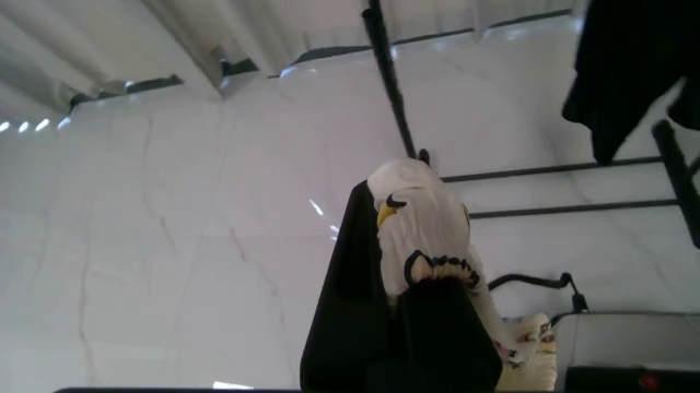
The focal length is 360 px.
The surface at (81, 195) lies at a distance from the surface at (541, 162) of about 2.1 m.
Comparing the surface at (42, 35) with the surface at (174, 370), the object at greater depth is the surface at (42, 35).
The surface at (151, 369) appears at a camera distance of 1.2 m.
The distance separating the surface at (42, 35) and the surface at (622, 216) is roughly 2.5 m.
